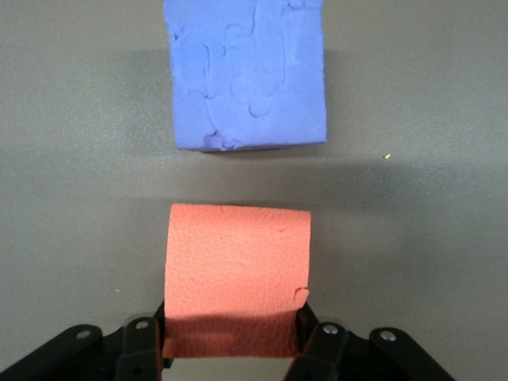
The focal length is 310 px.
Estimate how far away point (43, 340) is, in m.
0.192
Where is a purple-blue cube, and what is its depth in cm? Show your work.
Position in the image: (246, 75)
Opposite edges: (171, 76), (323, 69)
Size in pixels = sqrt((323 - 171)^2 + (76 - 69)^2) = 152 px
Physical size: about 6.1 cm
Distance = focal length * physical size / size in pixels = 310 * 6.1 / 152 = 12.4 cm
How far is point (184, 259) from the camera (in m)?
0.120
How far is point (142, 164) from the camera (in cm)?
18.0
